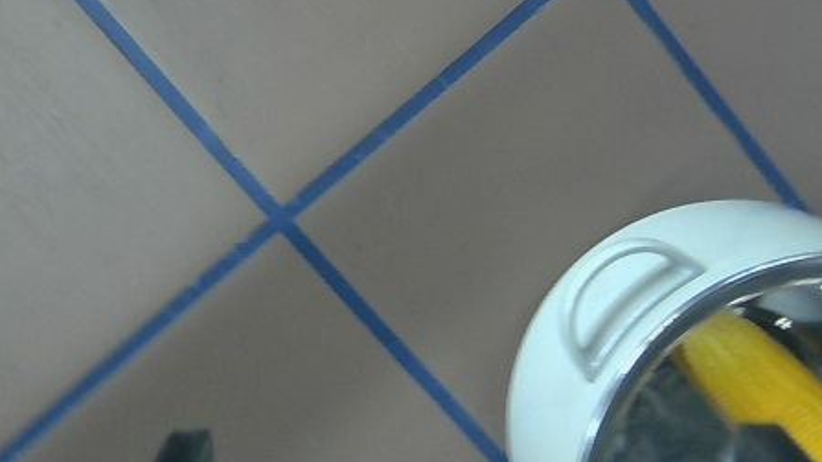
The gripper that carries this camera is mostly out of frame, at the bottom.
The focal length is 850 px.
- How far must the jaws travel forward to reach the level of the corn at x=749, y=376, in inches? Answer in JSON.
- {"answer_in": 10.1}
- Compared with the jaws, is the corn at x=749, y=376 on the left or the right? Answer in JSON.
- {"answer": "right"}
